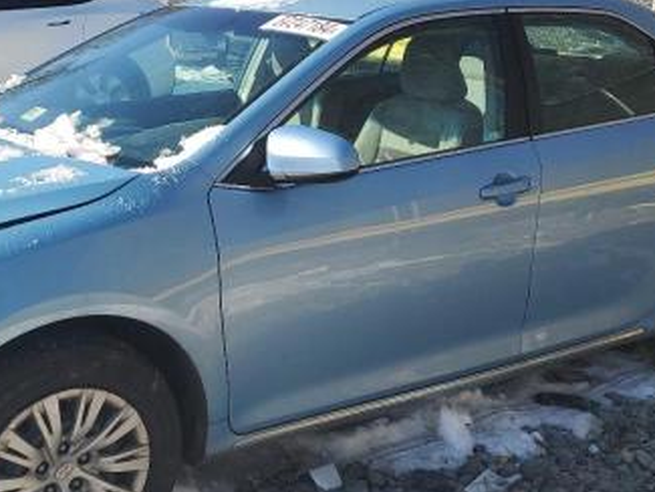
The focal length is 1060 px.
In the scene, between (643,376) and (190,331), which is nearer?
(190,331)

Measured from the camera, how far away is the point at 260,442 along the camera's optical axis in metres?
3.32

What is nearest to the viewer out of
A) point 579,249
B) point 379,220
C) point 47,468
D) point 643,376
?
point 47,468

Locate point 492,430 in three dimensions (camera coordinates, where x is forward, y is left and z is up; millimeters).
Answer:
(4143, -634, -713)

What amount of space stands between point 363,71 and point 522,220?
0.78 meters

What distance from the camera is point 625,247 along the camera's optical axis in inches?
166

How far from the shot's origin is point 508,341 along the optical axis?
3.92m

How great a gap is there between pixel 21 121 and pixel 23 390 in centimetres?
136

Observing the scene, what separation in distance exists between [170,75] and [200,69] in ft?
0.50

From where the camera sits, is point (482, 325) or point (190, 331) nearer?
point (190, 331)

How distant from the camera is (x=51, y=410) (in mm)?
2812

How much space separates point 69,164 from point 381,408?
131cm

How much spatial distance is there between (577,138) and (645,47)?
0.66 m

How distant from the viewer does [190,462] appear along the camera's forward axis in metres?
3.24

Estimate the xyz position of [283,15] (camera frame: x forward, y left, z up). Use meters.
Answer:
(3.85, 0.16, 0.83)

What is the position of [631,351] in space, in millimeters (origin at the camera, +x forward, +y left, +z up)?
(5033, -1400, -492)

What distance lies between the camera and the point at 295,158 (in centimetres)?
312

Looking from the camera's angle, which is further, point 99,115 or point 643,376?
point 643,376

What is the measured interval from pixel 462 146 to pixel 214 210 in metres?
1.05

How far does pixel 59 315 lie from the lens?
9.16 feet

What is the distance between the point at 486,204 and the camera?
3.69m

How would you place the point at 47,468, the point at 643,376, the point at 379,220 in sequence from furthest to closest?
1. the point at 643,376
2. the point at 379,220
3. the point at 47,468

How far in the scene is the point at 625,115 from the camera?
4233mm
